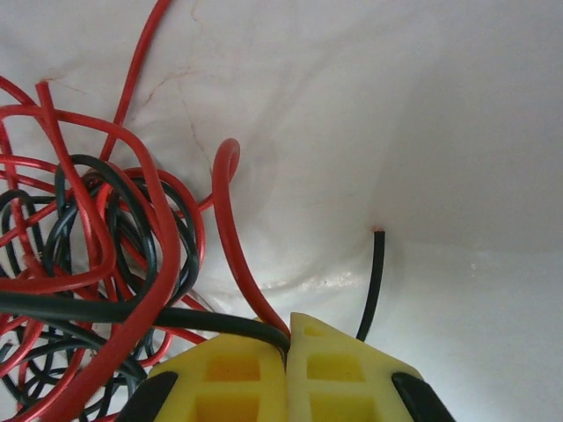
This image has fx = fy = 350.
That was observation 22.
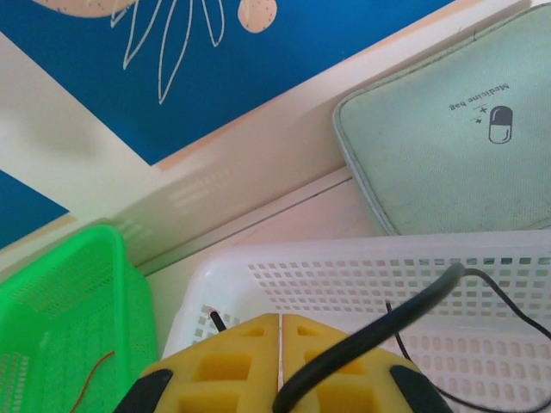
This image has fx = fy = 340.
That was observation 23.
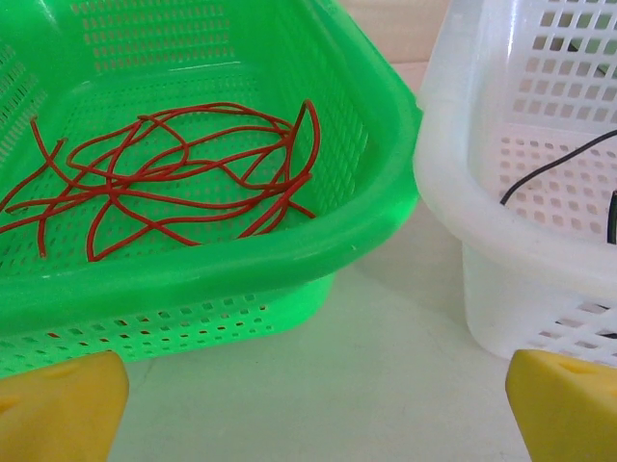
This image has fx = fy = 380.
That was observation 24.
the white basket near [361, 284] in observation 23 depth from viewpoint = 0.288 m.
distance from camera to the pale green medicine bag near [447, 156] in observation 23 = 0.291 m.
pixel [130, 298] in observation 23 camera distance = 0.362 m.
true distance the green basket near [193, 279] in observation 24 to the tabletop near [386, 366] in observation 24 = 0.109 m.
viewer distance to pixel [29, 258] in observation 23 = 0.465 m.
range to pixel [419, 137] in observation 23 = 0.311 m.
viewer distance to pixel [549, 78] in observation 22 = 0.085 m.
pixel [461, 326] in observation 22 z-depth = 0.109 m.
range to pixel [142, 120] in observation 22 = 0.123 m.
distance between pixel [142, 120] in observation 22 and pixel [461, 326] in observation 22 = 0.128 m.
